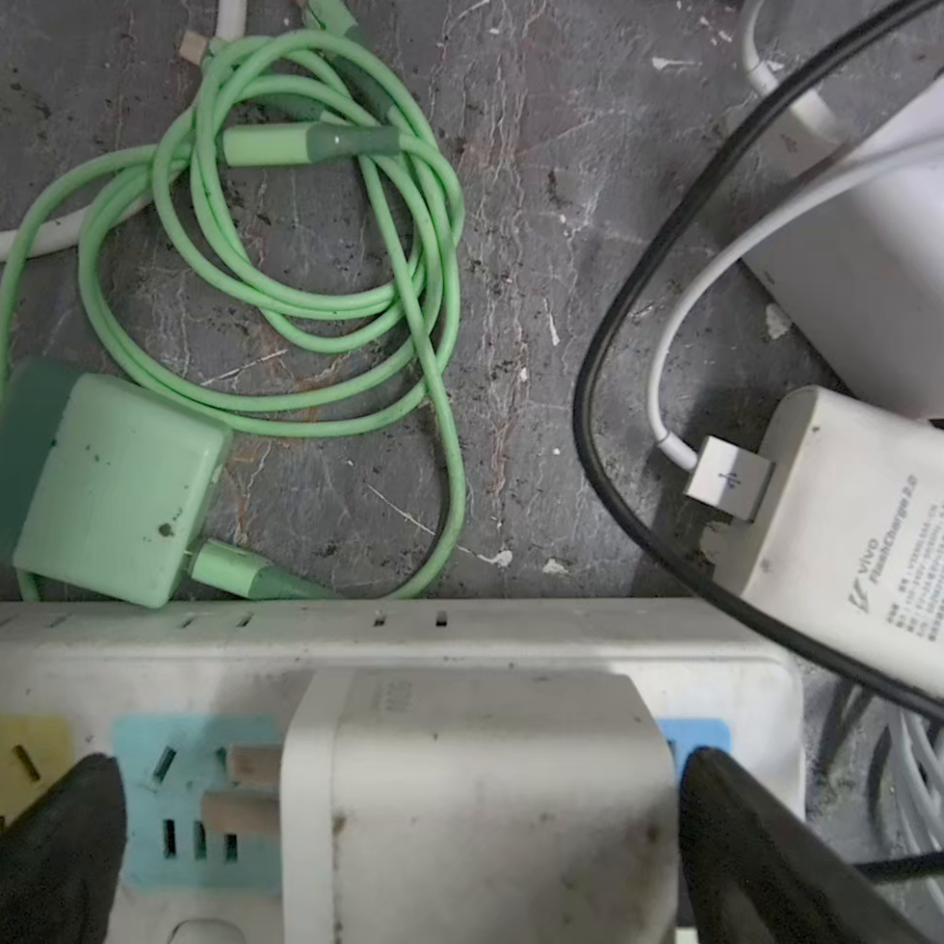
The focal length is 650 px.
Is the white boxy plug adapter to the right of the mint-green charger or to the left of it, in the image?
Right.
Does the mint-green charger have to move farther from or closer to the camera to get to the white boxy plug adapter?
Closer.
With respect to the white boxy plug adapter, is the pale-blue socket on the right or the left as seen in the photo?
Left.
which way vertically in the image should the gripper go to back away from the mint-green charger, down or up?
Down.
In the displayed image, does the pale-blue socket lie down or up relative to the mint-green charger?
Down.
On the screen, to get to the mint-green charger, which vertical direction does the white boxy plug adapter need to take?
Up.
